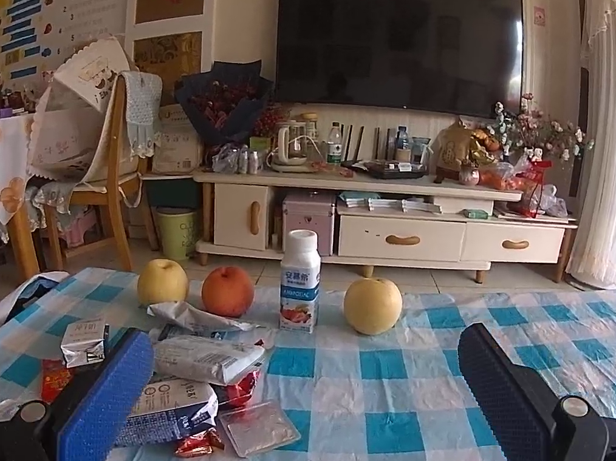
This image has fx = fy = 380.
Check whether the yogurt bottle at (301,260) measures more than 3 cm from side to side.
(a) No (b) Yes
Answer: b
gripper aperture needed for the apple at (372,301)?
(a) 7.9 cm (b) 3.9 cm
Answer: a
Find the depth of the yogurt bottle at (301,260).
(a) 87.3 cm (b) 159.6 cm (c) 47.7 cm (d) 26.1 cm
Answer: c
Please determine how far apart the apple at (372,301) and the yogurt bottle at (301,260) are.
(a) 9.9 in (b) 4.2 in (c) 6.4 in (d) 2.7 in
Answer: b
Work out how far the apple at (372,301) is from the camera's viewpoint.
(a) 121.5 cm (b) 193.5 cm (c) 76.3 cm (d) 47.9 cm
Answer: d
